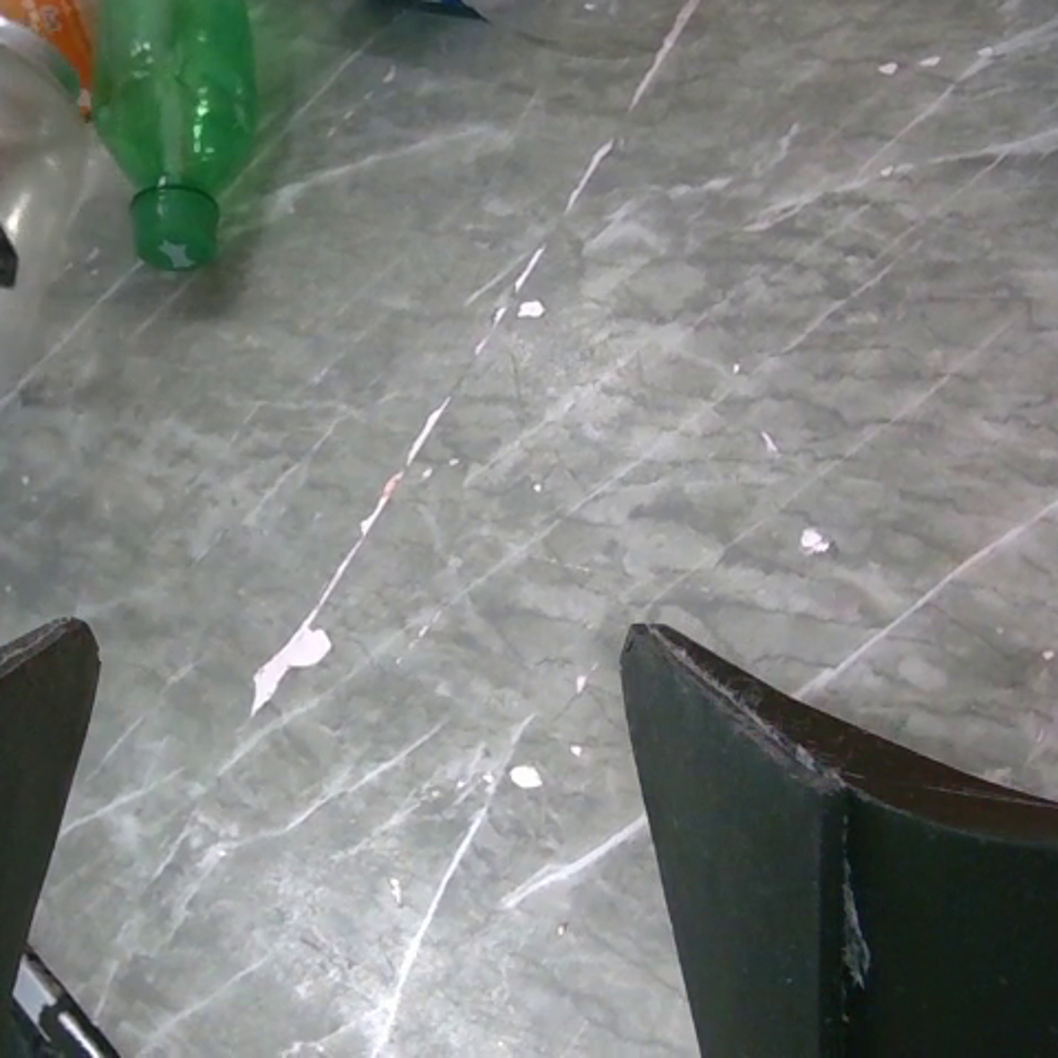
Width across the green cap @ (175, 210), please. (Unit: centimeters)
2.9
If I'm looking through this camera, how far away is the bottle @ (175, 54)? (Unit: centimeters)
35.3
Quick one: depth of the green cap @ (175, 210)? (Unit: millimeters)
340
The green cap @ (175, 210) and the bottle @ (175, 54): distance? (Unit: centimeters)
6.4
